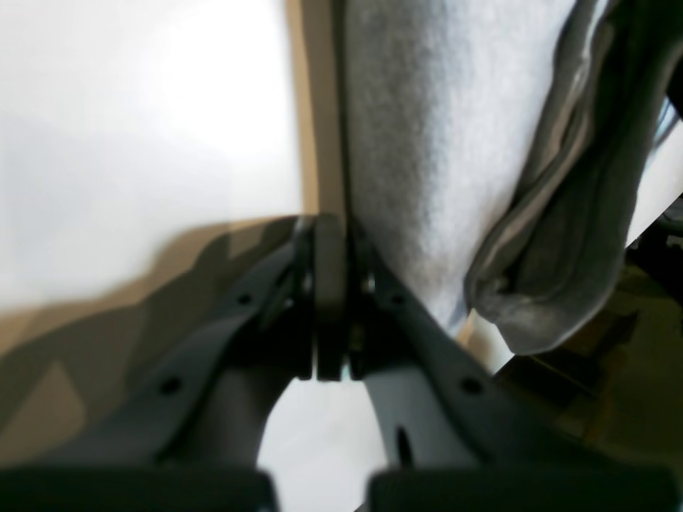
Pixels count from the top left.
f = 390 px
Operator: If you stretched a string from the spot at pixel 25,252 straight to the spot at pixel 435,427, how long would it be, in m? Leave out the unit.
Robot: 0.086
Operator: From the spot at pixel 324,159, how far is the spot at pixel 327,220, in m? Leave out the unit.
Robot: 0.018
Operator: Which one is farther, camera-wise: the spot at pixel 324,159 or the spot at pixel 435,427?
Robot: spot at pixel 324,159
